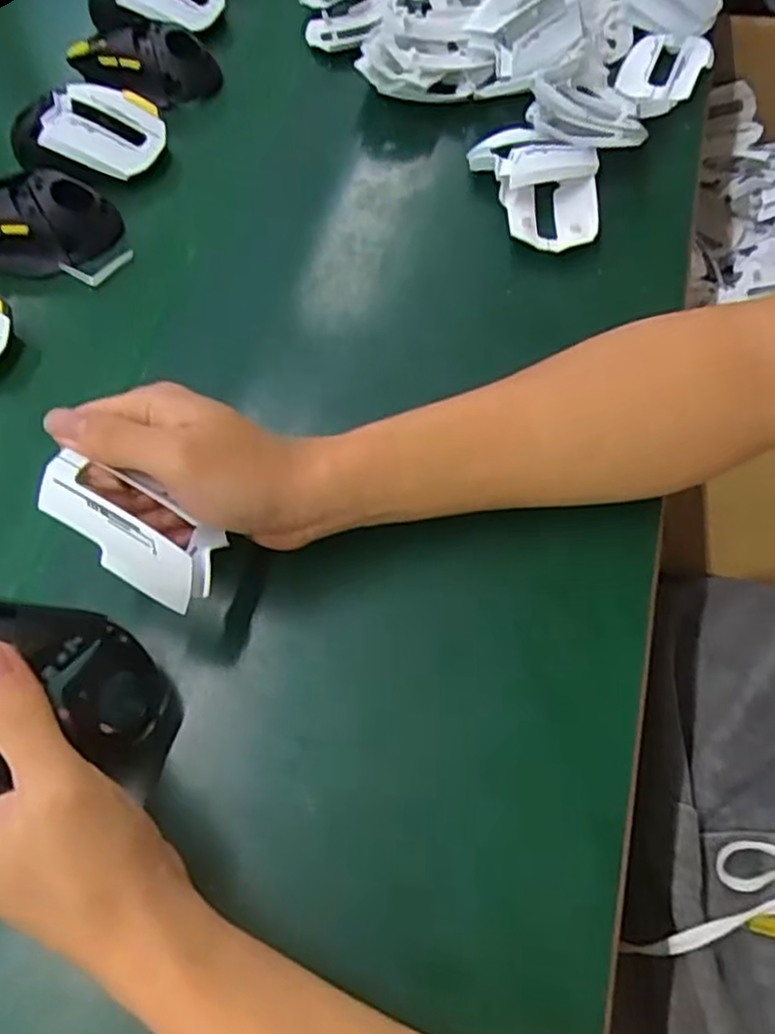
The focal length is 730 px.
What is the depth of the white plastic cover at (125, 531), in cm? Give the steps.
Opposite edges: (39, 486), (211, 579)
Actual size ≈ 8.3 cm
Apparent size = √((211 − 39)² + (579 − 486)²) = 196 px
Distance = focal length × actual size / apparent size = 730 × 8.3 / 196 = 30.9 cm
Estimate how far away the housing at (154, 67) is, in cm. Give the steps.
Opposite edges: (77, 42), (215, 95)
Actual size ≈ 11.3 cm
Apparent size = √((215 − 77)² + (95 − 42)²) = 148 px
Distance = focal length × actual size / apparent size = 730 × 11.3 / 148 = 55.7 cm
